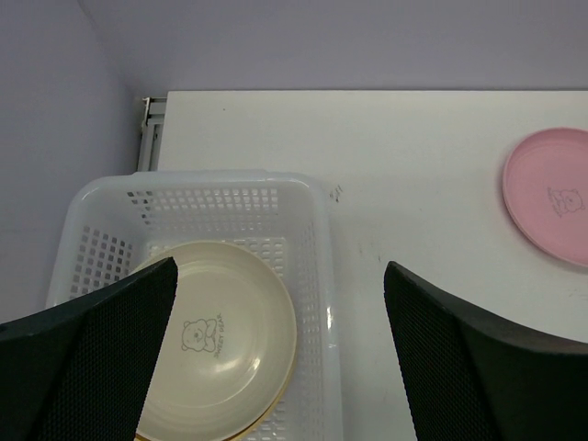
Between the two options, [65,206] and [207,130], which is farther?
[207,130]

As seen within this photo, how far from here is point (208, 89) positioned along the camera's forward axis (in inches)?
21.72

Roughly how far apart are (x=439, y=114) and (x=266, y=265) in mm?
350

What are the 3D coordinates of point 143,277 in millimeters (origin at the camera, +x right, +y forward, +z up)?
(-49, 117, -18)

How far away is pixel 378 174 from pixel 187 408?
0.36 metres

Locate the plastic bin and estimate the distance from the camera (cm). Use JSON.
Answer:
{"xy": [207, 197], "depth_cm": 39.8}

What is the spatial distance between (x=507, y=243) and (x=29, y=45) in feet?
1.88

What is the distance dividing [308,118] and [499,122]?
0.924ft

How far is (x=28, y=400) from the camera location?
67mm

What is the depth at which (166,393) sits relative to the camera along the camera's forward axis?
357 mm

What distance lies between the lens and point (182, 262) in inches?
15.85

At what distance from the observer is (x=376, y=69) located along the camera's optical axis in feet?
1.69

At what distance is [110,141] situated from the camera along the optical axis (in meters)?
0.48

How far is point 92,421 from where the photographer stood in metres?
0.09

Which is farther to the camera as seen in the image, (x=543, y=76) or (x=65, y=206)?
(x=543, y=76)

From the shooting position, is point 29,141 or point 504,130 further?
point 504,130

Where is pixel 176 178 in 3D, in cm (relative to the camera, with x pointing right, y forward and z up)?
(-12.2, 37.8, 4.7)

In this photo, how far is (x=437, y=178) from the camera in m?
0.49
